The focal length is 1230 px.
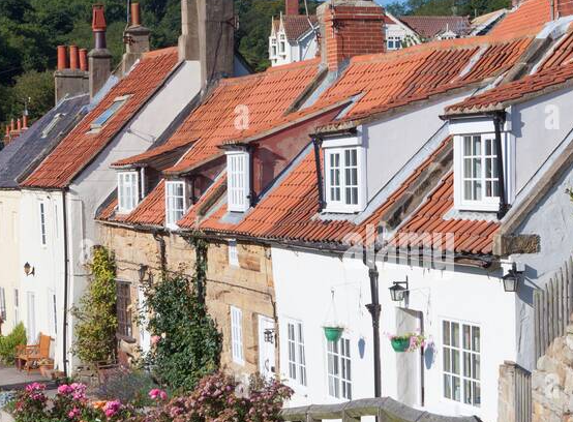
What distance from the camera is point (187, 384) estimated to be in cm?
2299

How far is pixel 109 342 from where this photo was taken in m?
30.5

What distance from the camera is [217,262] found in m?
23.8

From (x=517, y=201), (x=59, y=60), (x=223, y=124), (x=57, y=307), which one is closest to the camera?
(x=517, y=201)

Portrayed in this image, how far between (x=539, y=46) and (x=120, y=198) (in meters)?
14.7

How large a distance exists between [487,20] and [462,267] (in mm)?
43616

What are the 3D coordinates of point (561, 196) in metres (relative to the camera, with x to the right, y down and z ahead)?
(3.46, -0.20, 15.38)

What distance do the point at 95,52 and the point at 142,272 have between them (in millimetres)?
13836

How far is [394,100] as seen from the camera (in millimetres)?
20656

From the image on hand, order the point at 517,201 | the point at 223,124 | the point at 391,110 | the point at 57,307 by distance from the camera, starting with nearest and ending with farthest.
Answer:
1. the point at 517,201
2. the point at 391,110
3. the point at 223,124
4. the point at 57,307

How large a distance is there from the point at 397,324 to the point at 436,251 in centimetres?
164

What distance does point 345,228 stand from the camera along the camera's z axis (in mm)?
18807

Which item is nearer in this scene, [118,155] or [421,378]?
[421,378]

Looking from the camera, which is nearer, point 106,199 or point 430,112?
point 430,112

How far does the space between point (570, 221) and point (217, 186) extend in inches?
437

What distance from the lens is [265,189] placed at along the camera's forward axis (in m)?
23.0

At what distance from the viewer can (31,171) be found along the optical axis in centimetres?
3648

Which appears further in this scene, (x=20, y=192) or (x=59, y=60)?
(x=59, y=60)

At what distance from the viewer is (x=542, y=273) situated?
1515 cm

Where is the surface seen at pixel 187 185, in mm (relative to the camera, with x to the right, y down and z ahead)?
(-2029, -513, 25958)

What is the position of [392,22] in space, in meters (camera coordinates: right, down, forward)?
(6.68, -11.81, 78.09)

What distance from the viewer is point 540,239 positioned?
15160 mm

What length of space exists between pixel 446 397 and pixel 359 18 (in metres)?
11.4
